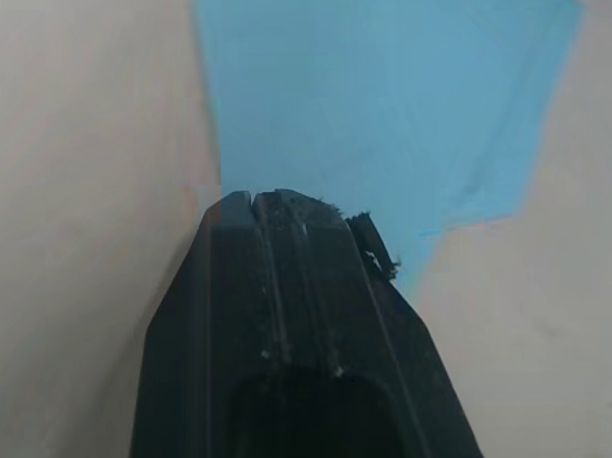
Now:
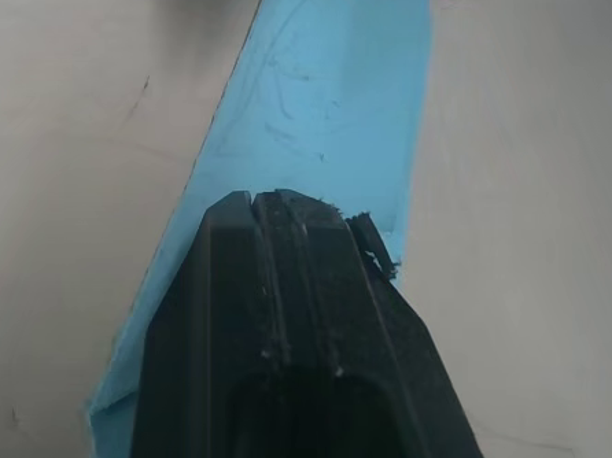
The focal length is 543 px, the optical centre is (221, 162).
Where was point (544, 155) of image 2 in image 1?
out of view
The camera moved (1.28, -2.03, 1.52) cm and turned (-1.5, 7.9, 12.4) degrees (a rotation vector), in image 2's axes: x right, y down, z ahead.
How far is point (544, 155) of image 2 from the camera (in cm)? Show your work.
Same point in image 1: out of view, so can't triangulate
Depth by eye ≈ 11.9 cm
